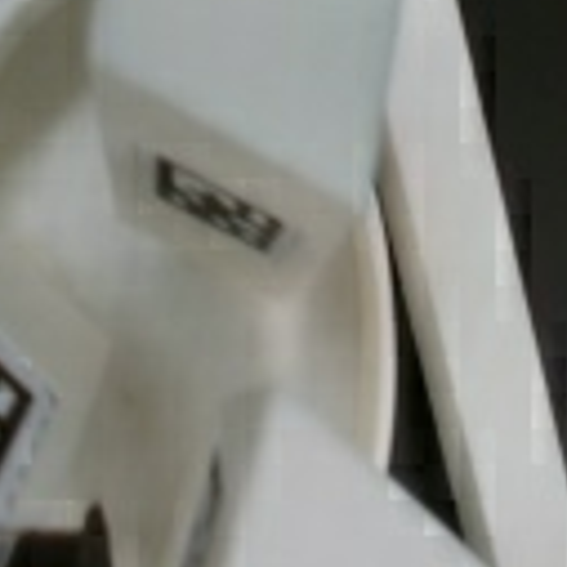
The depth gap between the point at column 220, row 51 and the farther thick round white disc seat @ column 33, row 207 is 7.6 centimetres.
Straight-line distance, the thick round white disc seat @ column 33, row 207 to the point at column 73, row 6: 2.6 centimetres.
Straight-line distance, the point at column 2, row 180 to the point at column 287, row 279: 6.4 centimetres.
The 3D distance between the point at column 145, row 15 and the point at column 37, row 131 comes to 8.4 centimetres.
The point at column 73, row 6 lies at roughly 15.1 centimetres from the camera.
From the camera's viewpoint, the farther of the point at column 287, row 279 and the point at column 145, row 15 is the point at column 287, row 279.
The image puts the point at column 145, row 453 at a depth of 16.9 centimetres.
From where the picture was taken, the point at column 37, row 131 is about 15.8 centimetres away.
